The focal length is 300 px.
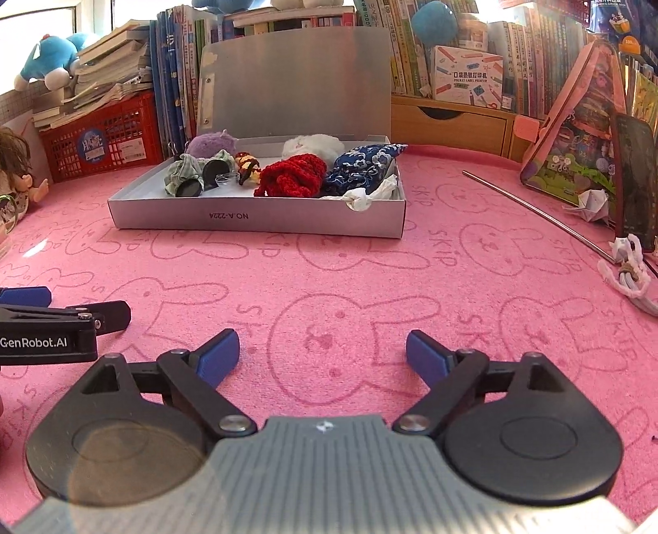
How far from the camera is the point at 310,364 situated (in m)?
0.154

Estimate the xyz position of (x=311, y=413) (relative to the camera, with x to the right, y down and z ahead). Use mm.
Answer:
(-6, 71, 131)

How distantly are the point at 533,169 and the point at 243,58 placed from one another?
474 mm

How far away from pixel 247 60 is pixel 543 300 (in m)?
0.511

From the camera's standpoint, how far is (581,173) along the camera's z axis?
29.5cm

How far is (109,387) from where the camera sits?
2.74 inches

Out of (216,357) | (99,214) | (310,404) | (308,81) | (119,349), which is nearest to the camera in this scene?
(216,357)

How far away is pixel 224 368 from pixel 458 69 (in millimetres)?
508

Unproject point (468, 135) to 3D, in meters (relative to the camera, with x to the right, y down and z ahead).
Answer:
(0.234, -0.205, 0.431)

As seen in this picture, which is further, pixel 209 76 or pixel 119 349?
pixel 209 76

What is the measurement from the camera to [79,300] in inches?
7.47

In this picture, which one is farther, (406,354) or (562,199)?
(562,199)

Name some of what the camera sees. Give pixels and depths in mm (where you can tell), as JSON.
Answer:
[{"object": "white bundled cable", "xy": [629, 275]}, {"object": "open grey box", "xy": [255, 218], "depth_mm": 253}, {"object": "thin metal rod", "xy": [535, 210], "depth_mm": 295}]

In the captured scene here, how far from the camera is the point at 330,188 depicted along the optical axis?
0.297m

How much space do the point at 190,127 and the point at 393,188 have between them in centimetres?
41.5

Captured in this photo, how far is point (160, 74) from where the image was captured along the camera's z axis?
41.2 centimetres

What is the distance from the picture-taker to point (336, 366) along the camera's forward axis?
153 millimetres

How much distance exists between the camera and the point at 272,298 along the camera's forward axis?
19.5 centimetres
